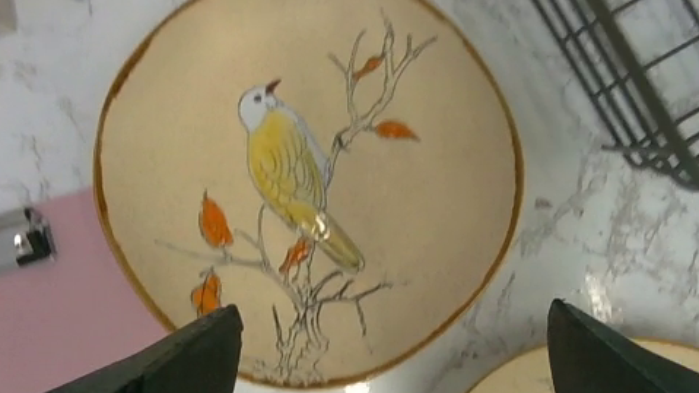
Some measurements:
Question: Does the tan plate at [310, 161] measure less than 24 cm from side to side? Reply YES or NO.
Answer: YES.

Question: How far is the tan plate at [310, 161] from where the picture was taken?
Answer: Roughly 28.3 cm.

